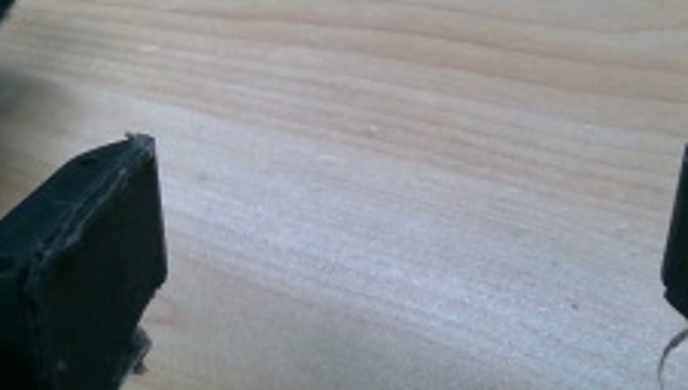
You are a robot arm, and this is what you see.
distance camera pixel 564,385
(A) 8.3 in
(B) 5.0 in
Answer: (B)
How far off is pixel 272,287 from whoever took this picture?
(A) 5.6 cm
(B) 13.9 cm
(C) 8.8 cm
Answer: (B)
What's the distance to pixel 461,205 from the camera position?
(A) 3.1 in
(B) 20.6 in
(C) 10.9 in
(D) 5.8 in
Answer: (D)
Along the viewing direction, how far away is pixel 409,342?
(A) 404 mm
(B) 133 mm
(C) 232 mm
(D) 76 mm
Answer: (B)
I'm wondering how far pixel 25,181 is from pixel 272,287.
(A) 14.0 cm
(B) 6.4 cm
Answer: (B)
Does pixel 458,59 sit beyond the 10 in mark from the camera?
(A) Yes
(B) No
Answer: (B)
